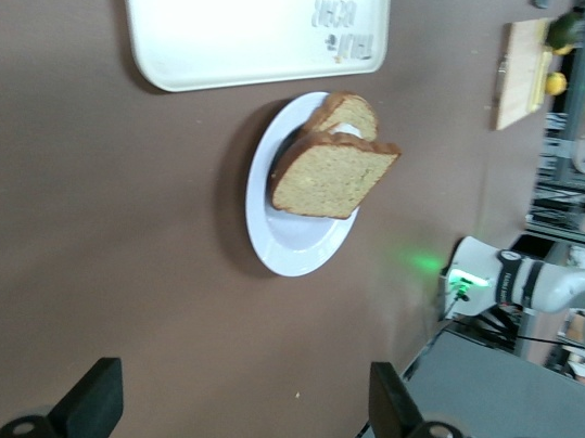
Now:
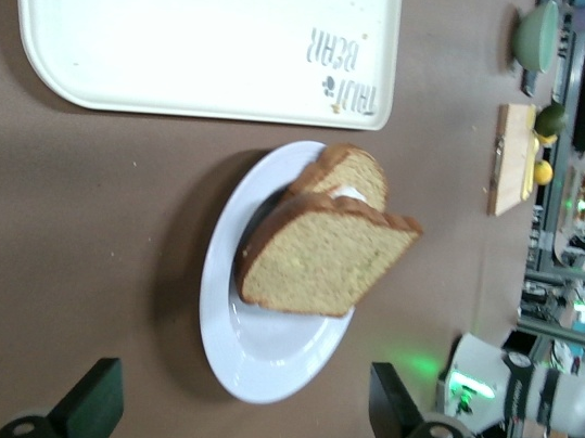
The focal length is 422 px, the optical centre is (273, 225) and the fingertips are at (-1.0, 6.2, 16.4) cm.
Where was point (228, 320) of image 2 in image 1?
[265, 222]
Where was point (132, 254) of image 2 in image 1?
[201, 180]
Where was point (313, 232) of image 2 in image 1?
[318, 159]
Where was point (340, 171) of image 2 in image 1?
[338, 113]
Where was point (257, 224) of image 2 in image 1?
[281, 155]
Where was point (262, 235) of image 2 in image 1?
[284, 163]
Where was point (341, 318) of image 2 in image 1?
[346, 219]
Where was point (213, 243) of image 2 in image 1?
[252, 169]
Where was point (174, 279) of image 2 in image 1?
[228, 194]
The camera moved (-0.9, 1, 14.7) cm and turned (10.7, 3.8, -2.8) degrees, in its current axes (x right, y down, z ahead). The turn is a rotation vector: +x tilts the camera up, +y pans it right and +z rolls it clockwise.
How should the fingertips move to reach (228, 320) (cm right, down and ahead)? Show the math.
In image 1: (265, 222)
Lens distortion: small, but the parallax is too slight for a reliable depth
Estimated depth ≈ 30.5 cm
Right of the camera = (x - centre x) × depth / focal length = (228 - 273) × 30.5 / 422 = -3.3 cm
Down from the camera = (y - centre y) × depth / focal length = (320 - 225) × 30.5 / 422 = 6.9 cm
From the fingertips = (right, down, depth) - fingertips = (-3.3, 6.9, 30.5) - (-1.0, 6.2, 16.4) = (-2.3, 0.7, 14.1) cm
Between the fingers? no
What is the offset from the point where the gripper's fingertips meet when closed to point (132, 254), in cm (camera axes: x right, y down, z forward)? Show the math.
In image 1: (201, 180)
Lens distortion: small
Without the rotation = (201, 180) rotated by (-10.7, -3.8, 2.8) degrees = (172, 255)
Parallax in x = 172 - 132 = 40 px
Pixels from centre = 172 - 273 = -101 px
Depth = (focal length × move right - pixels from centre × move ahead) / parallax = (422 × (-0.9) - (-101) × 14.7) / 40 = (-379.8 - (-1484.7)) / 40 = 1104.9 / 40 = 27.6 cm
Right of the camera = (x - centre x) × depth / focal length = (132 - 273) × 27.6 / 422 = -9.2 cm
Down from the camera = (y - centre y) × depth / focal length = (254 - 225) × 27.6 / 422 = 1.9 cm
From the fingertips = (right, down, depth) - fingertips = (-9.2, 1.9, 27.6) - (-1.0, 6.2, 16.4) = (-8.2, -4.3, 11.2) cm
Between the fingers? no
